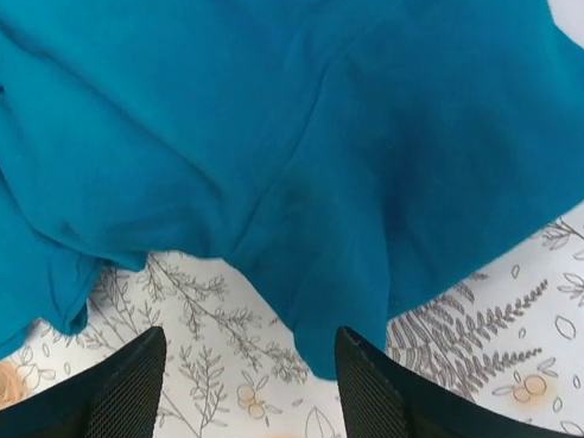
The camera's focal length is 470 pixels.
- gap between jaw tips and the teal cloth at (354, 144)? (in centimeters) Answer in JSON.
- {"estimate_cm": 6.9}
